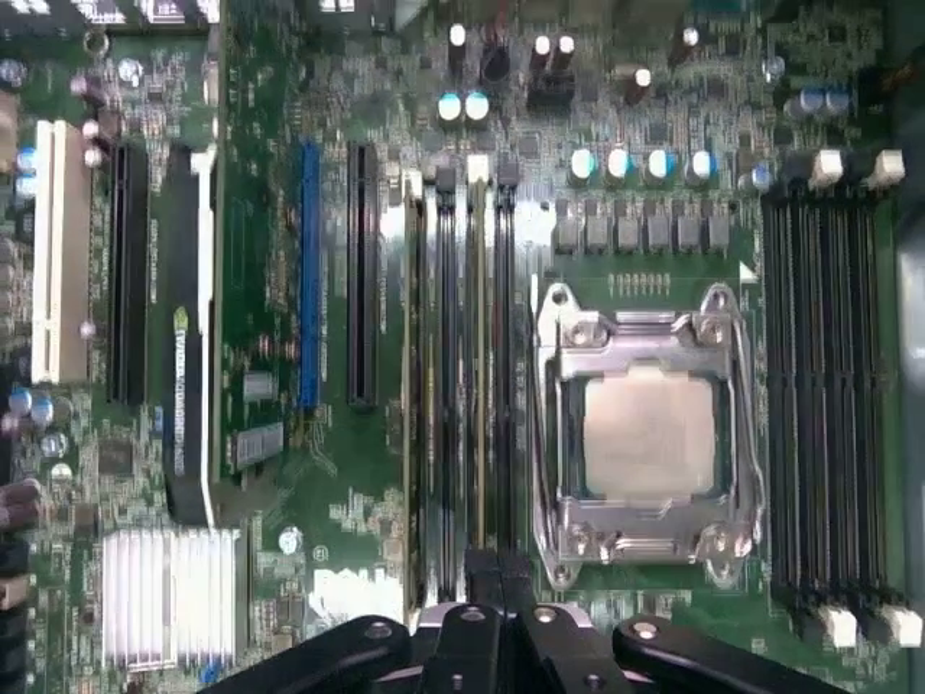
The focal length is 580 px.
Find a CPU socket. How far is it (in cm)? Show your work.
Position in the image: (646, 473)
Opposite edges: (648, 311), (648, 561)
Size in the image = 561 - 311 = 250 px
True size ≈ 8.4 cm
Depth = focal length * true size / size in the image = 580 * 8.4 / 250 = 19.5 cm
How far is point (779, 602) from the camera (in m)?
0.194
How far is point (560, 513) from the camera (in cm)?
19.2
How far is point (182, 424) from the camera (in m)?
0.129
